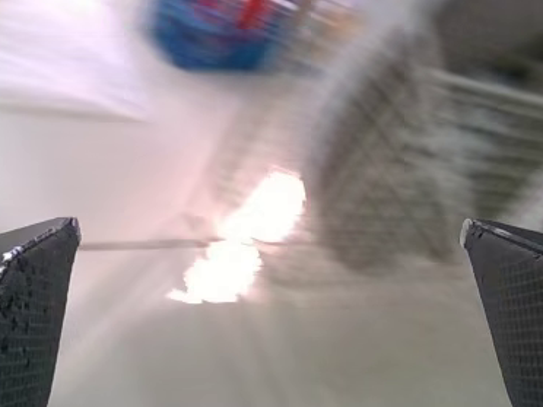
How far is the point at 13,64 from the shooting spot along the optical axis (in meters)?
0.422

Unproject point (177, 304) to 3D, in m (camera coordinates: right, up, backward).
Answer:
(-0.056, -0.059, -0.336)

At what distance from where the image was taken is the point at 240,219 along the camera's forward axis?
413 mm

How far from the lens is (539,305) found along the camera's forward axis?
3.35 inches

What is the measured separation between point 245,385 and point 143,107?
9.67 inches

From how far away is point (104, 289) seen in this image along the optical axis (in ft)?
1.039

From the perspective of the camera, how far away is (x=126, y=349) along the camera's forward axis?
0.298 meters

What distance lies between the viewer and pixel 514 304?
0.303 feet

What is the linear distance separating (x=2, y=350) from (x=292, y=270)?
1.103 ft

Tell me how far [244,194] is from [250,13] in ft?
0.739

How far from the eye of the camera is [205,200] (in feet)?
1.346

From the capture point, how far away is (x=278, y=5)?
0.584 m

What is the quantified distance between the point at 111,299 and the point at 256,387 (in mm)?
94

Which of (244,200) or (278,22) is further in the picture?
(278,22)

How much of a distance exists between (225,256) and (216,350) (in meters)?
0.073

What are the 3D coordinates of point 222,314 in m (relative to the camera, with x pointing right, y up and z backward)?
(-0.030, -0.067, -0.346)

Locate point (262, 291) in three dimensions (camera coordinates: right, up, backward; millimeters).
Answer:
(-7, -56, -374)

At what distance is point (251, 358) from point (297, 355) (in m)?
0.032

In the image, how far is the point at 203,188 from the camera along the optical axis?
16.48 inches
